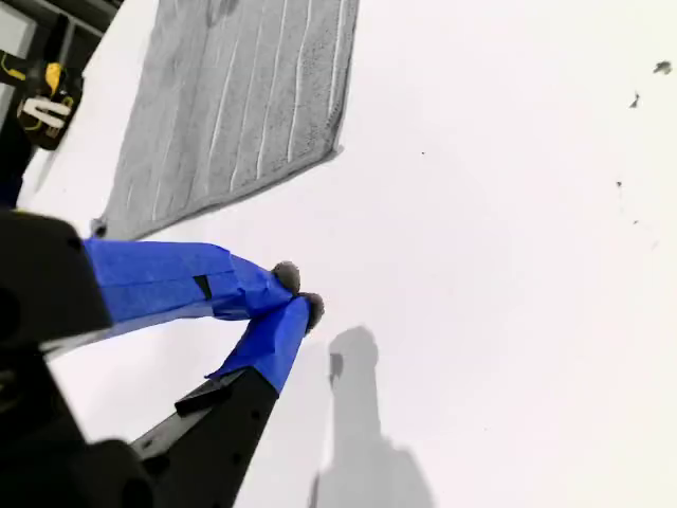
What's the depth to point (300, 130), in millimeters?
198 mm
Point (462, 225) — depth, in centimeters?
13 cm
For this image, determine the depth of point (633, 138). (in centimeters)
10 cm
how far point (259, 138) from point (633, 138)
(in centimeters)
16 cm
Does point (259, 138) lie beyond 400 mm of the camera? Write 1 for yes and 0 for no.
0
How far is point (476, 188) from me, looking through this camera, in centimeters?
13 cm
